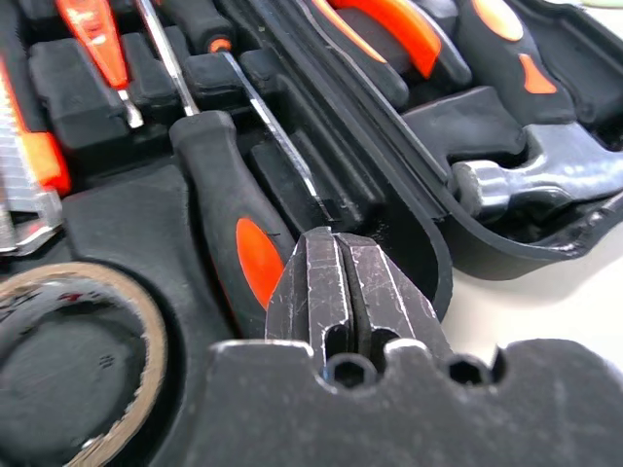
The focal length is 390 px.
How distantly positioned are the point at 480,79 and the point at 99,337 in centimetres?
18.6

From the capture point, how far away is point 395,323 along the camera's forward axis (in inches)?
2.53

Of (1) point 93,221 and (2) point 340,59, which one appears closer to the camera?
(1) point 93,221

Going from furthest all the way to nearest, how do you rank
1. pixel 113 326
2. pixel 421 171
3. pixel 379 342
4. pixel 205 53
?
pixel 205 53, pixel 421 171, pixel 113 326, pixel 379 342

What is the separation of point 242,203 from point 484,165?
0.293 ft

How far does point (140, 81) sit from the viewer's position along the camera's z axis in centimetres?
14.5

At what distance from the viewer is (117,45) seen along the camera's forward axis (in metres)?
0.154

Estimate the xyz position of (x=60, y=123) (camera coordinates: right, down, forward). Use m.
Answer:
(-0.085, -0.038, 0.131)

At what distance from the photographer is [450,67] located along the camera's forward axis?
17.2 cm

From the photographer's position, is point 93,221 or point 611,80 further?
point 611,80

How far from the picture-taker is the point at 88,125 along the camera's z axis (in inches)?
5.21

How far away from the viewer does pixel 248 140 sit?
5.85 inches

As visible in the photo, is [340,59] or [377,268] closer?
[377,268]

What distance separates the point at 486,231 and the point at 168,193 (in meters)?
0.105

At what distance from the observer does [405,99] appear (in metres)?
0.159

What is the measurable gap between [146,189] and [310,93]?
0.073 m

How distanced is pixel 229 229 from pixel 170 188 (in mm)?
26

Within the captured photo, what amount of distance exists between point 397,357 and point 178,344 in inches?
2.71

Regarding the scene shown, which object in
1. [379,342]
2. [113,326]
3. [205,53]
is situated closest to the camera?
[379,342]

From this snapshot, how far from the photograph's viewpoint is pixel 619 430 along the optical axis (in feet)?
0.133

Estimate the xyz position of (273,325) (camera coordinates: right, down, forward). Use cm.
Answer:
(-0.6, 1.7, 6.8)

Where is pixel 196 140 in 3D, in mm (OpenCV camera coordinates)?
(-38, -32, 132)

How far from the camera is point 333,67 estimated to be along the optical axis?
15.5 centimetres
